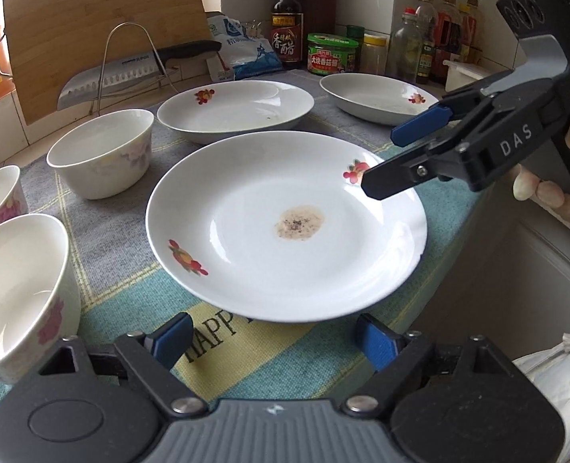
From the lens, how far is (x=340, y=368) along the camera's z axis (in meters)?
0.140

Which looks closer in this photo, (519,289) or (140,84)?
(140,84)

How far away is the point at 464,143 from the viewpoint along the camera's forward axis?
3.87 inches

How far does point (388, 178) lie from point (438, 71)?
2.198ft

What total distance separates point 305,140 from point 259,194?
67mm

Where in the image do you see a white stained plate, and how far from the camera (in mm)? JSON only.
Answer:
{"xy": [286, 226], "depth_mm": 203}

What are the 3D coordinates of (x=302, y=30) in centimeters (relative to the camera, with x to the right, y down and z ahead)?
(4.1, -42.1, 52.0)

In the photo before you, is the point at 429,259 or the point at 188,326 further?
the point at 429,259

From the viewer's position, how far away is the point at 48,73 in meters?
0.282

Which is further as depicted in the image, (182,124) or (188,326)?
(182,124)

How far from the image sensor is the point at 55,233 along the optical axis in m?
0.137

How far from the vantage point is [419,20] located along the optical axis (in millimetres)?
481

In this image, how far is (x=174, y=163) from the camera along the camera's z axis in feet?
0.898

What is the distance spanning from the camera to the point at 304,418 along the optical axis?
5.3 cm

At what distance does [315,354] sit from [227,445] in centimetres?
10.7

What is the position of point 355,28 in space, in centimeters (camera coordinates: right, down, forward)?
(15.4, -43.6, 51.9)

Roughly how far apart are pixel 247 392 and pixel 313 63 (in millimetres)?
577

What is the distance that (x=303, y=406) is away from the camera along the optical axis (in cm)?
5.6
